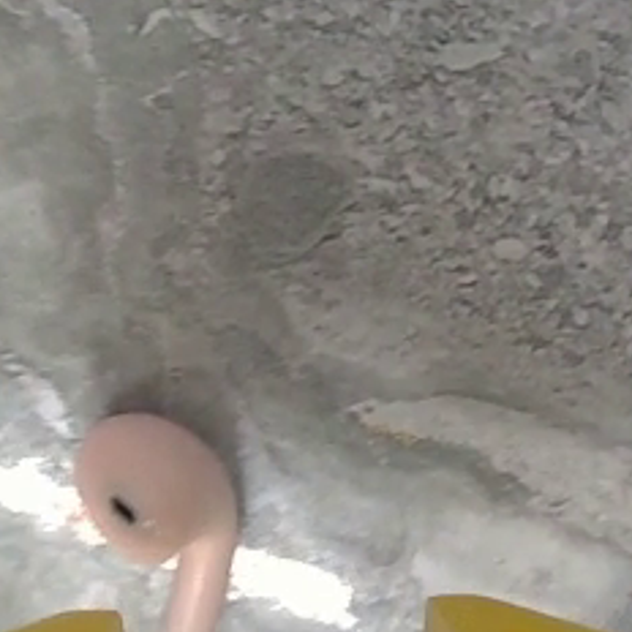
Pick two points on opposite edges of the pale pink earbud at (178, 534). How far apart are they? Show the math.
Actual size ≈ 1.2 cm
Edge pixels: (130, 557), (236, 507)
Size in pixels = √((236 − 130)² + (557 − 507)²) = 117 px
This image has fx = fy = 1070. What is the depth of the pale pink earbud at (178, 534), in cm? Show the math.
Distance from the camera = focal length × actual size / size in pixels = 1070 × 1.2 / 117 = 11.0 cm
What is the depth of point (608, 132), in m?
0.106
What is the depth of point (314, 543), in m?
0.120
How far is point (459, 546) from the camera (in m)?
0.119
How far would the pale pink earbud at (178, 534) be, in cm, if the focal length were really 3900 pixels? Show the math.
Distance from the camera = focal length × actual size / size in pixels = 3900 × 1.2 / 117 = 40.0 cm
